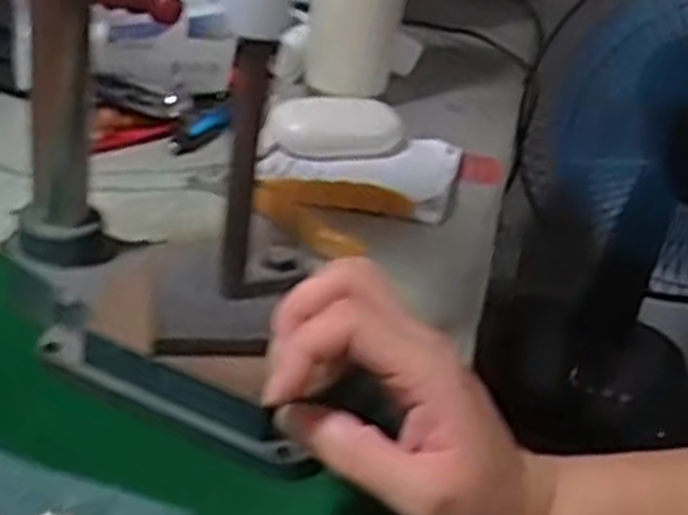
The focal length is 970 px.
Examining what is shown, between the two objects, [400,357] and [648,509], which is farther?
[648,509]

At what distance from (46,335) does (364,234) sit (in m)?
0.222

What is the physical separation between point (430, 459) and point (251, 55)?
0.173m

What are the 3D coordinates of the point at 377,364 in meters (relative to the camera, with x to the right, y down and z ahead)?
(0.012, 0.039, 0.350)

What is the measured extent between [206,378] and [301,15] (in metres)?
0.437

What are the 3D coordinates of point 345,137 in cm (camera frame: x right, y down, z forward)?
(0.1, -8.4, 68.3)

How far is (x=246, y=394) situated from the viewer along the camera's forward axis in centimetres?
40.4

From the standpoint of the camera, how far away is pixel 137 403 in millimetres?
422

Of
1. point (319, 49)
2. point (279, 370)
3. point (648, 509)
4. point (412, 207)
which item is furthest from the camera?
point (319, 49)

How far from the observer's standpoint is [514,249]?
1307 millimetres

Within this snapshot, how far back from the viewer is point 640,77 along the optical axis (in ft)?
2.958

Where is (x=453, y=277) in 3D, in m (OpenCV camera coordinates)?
(0.067, 0.013, 0.601)

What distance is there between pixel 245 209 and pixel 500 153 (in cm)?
46.7

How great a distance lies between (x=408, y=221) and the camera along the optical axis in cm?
62.9

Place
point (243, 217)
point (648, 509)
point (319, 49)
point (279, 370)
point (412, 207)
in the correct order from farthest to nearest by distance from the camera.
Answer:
point (319, 49) → point (412, 207) → point (243, 217) → point (648, 509) → point (279, 370)

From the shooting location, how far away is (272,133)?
68.1 centimetres

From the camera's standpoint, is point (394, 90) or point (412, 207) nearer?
point (412, 207)

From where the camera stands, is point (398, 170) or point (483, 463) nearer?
point (483, 463)

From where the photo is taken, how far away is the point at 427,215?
0.635m

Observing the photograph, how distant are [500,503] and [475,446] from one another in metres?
0.025

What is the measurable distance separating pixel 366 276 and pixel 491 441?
7.7cm

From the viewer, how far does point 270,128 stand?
0.680 metres

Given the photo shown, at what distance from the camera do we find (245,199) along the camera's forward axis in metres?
0.432
